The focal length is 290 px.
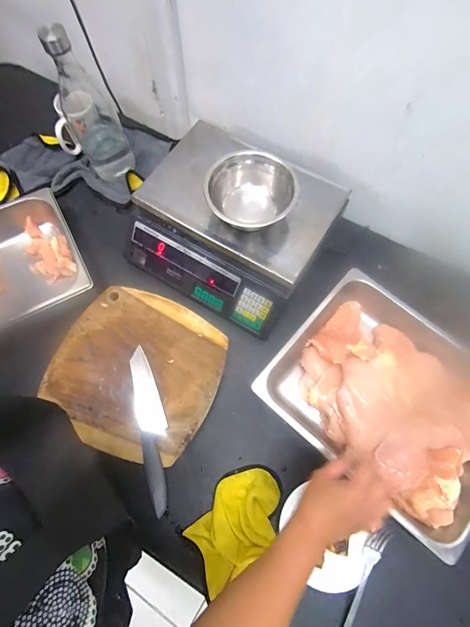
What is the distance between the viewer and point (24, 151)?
708 millimetres

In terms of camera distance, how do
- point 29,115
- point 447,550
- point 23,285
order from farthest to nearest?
point 29,115 → point 23,285 → point 447,550

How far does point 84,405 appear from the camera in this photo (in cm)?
50.0

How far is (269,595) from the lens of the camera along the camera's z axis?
0.289 metres

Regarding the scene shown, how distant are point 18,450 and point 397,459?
498 millimetres

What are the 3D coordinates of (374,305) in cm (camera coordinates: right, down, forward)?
(27.9, -1.3, 59.2)

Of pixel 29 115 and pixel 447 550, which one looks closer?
pixel 447 550

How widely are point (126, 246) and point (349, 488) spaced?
0.584 metres

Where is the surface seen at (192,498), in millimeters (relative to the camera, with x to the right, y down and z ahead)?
(-70, 309, 465)

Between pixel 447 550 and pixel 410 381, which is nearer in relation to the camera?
pixel 447 550

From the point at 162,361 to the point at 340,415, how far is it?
0.322 meters

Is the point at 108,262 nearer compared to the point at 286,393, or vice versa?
the point at 286,393

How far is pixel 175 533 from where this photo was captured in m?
0.442

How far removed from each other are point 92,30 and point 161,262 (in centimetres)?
62.7

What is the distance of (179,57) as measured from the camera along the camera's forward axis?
26.55 inches

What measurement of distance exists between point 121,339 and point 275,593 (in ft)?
1.430

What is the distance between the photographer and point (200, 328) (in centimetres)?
55.5

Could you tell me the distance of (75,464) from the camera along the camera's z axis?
9.73 inches

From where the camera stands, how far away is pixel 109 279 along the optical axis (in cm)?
62.9

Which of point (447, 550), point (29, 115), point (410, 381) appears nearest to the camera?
point (447, 550)

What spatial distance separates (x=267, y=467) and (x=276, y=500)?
51 millimetres

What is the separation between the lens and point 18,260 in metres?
0.632

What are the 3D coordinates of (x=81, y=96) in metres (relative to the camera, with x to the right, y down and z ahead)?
(-0.312, -0.436, 0.622)
